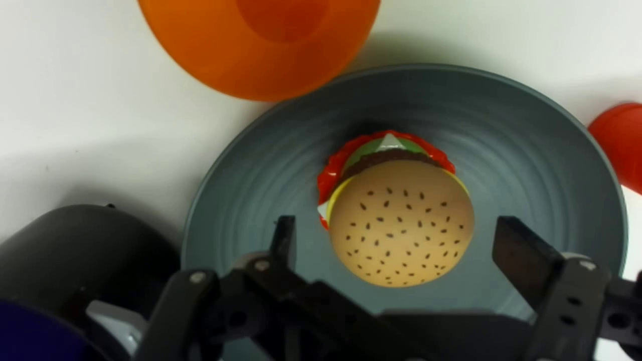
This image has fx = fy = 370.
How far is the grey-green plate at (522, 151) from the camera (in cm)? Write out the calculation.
Real span ≈ 21.4 cm
Edge pixels: (204, 180), (622, 196)
Span in the image = sqrt((622 - 204)^2 + (196 - 180)^2) = 418 px
Depth = focal length * real span / span in the image = 370 * 21.4 / 418 = 18.9 cm
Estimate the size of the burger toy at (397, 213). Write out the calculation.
Real span ≈ 7.9 cm
Edge pixels: (362, 136), (428, 281)
Span in the image = sqrt((428 - 362)^2 + (281 - 136)^2) = 159 px
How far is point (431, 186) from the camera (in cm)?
15.8
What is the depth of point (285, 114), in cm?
17.9
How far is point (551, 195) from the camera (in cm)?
21.7
